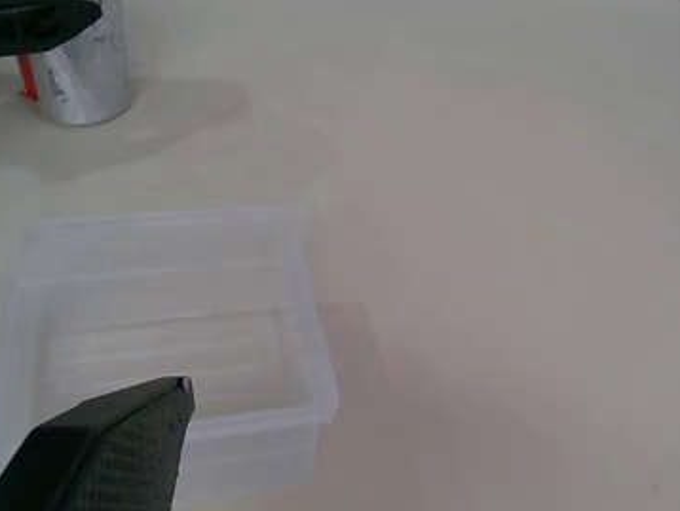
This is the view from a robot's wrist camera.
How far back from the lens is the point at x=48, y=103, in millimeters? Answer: roughly 410 millimeters
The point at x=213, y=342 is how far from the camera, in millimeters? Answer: roughly 304 millimeters
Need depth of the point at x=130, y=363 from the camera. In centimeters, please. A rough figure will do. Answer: roughly 29 centimeters
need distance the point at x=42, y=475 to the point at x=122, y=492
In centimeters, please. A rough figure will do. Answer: roughly 1 centimeter
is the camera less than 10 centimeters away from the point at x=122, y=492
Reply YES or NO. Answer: YES
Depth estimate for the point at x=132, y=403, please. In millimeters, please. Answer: roughly 87 millimeters
